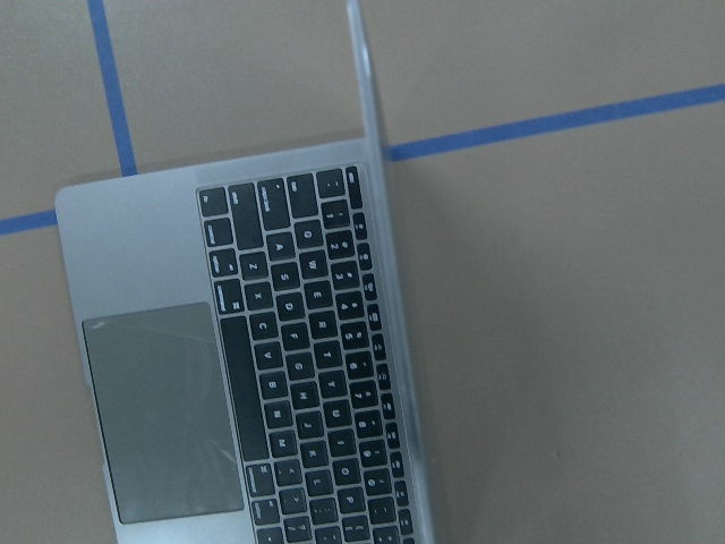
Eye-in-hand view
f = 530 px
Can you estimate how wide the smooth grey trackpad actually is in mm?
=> 85 mm
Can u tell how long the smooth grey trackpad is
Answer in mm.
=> 138 mm
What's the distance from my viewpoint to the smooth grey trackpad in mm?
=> 345 mm
